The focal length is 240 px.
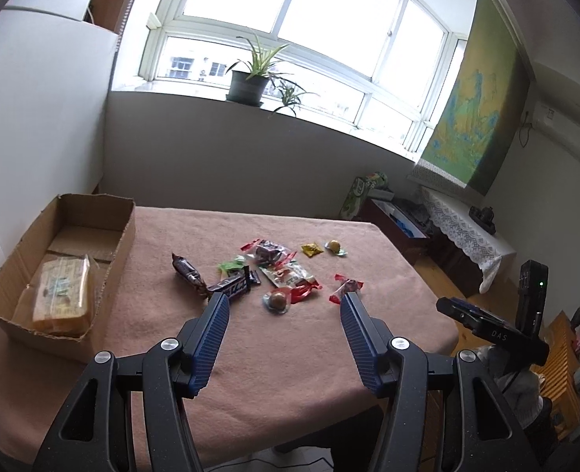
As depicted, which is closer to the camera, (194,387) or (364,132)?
(194,387)

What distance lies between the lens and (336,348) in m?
0.30

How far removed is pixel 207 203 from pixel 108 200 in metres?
0.62

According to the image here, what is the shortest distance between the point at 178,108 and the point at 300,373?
81.8 centimetres

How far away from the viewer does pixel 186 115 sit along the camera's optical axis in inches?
27.28

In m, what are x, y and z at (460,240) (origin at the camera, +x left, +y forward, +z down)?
(-0.937, 1.084, 0.029)

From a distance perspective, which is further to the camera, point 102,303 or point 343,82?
point 343,82

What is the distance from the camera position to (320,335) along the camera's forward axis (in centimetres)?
31.9

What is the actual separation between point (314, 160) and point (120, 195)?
0.81 metres

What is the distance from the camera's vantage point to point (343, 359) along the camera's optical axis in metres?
0.29

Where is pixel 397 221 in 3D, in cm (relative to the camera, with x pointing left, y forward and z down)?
(-50.8, 106.5, -6.7)

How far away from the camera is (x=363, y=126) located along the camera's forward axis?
6.025 ft

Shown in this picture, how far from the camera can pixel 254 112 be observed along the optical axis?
0.78 meters

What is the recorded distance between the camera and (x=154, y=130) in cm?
67.7

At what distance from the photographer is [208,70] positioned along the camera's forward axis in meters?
1.20

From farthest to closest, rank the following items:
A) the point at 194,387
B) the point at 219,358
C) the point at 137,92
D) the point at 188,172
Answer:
the point at 188,172 > the point at 137,92 > the point at 219,358 > the point at 194,387

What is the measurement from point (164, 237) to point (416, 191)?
1.44 metres

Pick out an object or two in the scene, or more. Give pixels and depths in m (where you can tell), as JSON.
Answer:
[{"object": "round brown sweet", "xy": [276, 300], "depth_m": 0.333}, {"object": "dark chocolate bar", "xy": [233, 284], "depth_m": 0.311}, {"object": "cardboard box", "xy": [120, 244], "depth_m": 0.255}, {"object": "pink-covered table", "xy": [282, 350], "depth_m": 0.279}, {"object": "yellow packaged snack", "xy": [64, 291]}, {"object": "lace-covered cabinet", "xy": [462, 224]}]
